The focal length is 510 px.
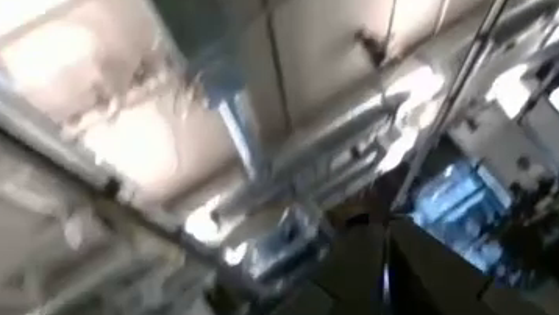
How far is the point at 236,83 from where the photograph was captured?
2387 mm

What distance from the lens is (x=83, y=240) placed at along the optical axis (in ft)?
9.96

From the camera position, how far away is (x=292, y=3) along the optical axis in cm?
232.2

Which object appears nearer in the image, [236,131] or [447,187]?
[236,131]

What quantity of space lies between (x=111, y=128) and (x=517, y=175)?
365.0cm

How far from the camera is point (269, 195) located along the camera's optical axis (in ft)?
11.61

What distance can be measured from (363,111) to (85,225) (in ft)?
5.84

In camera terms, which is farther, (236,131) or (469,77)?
(469,77)

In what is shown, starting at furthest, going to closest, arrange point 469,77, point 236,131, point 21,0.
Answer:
point 469,77, point 236,131, point 21,0

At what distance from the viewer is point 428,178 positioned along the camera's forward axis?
4758 millimetres

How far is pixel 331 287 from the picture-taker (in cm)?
7.2

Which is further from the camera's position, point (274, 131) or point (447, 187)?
point (447, 187)

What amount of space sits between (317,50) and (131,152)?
1.08 meters

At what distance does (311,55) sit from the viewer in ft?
8.92

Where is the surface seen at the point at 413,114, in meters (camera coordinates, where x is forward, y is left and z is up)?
(3.729, -1.011, 0.323)

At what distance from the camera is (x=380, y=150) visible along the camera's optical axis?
13.404 feet

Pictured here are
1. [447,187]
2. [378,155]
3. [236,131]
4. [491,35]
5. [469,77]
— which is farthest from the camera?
[447,187]

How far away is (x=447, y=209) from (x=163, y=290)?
2.61 meters

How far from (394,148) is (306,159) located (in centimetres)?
101.2

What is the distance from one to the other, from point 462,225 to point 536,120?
47.41 inches

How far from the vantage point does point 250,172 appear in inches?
128.86

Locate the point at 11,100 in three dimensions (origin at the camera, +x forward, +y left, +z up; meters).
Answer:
(1.922, 0.944, 0.204)

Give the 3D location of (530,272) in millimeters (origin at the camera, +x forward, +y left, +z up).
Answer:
(4367, -2279, -1048)
